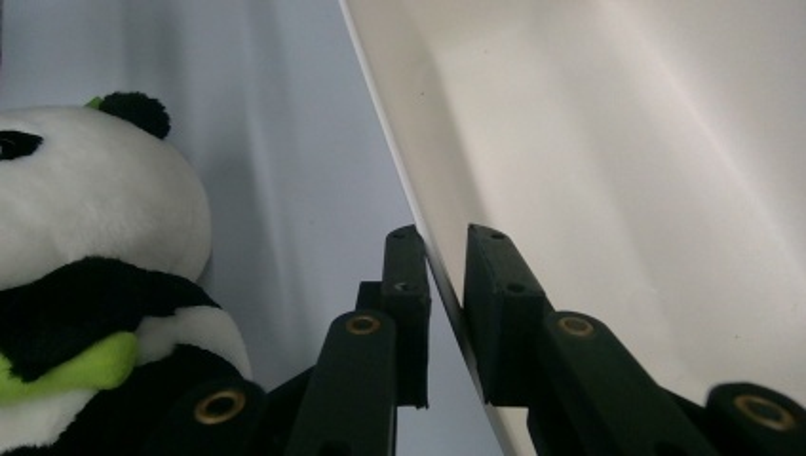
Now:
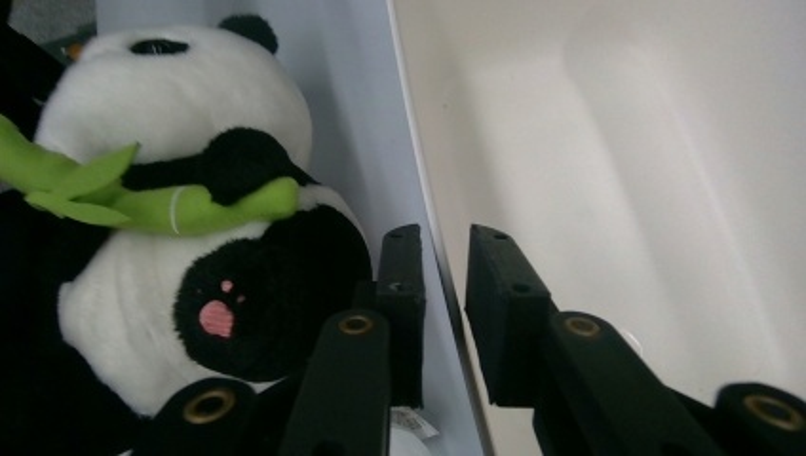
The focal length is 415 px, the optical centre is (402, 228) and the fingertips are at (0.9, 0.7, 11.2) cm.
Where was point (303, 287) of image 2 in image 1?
out of view
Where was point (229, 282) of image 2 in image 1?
out of view
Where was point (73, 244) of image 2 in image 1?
out of view
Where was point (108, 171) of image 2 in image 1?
out of view
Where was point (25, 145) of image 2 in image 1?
out of view
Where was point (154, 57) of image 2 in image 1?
out of view
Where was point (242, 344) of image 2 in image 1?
out of view
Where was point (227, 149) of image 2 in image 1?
[28, 314]
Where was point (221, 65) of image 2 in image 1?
[74, 171]
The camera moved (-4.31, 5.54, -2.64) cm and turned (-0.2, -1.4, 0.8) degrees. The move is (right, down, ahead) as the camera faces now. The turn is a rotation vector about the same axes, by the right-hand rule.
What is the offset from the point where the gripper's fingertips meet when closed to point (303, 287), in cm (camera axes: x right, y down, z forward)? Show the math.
Match in image 1: out of view, so can't triangulate
Estimated depth ≈ 13.4 cm
Right of the camera = (x − centre x) × depth ÷ focal length = (303 − 402) × 13.4 ÷ 415 = -3.2 cm
Down from the camera = (y − centre y) × depth ÷ focal length = (287 − 228) × 13.4 ÷ 415 = 1.9 cm
From the fingertips = (right, down, depth) − fingertips = (-3.2, 1.9, 13.4) − (0.9, 0.7, 11.2) = (-4.1, 1.2, 2.2) cm
Between the fingers? no
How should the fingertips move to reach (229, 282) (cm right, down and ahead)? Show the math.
Match in image 1: out of view, so can't triangulate
Estimated depth ≈ 12.5 cm
Right of the camera = (x − centre x) × depth ÷ focal length = (229 − 402) × 12.5 ÷ 415 = -5.2 cm
Down from the camera = (y − centre y) × depth ÷ focal length = (282 − 228) × 12.5 ÷ 415 = 1.6 cm
From the fingertips = (right, down, depth) − fingertips = (-5.2, 1.6, 12.5) − (0.9, 0.7, 11.2) = (-6.1, 0.9, 1.3) cm
Between the fingers? no
